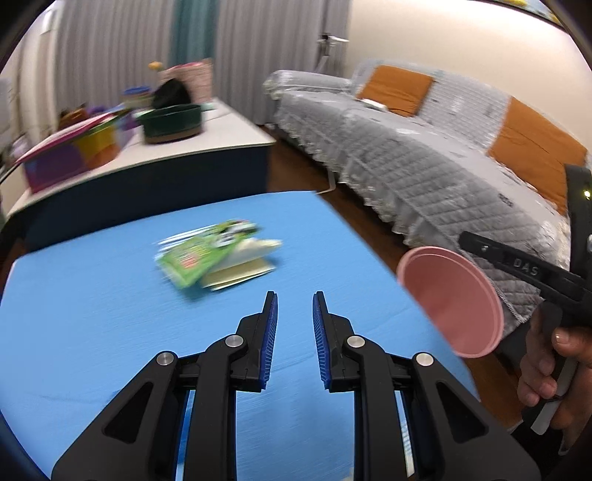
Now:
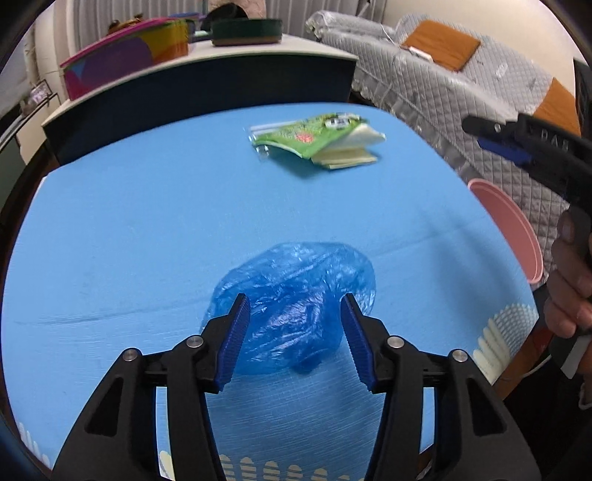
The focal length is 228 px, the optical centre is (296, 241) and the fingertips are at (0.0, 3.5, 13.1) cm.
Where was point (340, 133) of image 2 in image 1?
[222, 253]
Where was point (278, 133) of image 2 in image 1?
[175, 253]
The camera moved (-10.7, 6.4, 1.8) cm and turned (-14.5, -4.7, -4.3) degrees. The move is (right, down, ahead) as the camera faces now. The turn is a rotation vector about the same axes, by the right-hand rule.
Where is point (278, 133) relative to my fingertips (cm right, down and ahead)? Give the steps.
Same point in image 1: (175, 253)
Lens distortion: too large to triangulate
Depth ~ 24.8 cm
Right of the camera ~ -2.1 cm
Down from the camera ~ -12.7 cm
Offset = (right, down, depth) - fingertips = (-2.1, -12.7, 24.8) - (0.0, 3.5, 13.1) = (-2.1, -16.2, 11.7) cm
Between the fingers? no
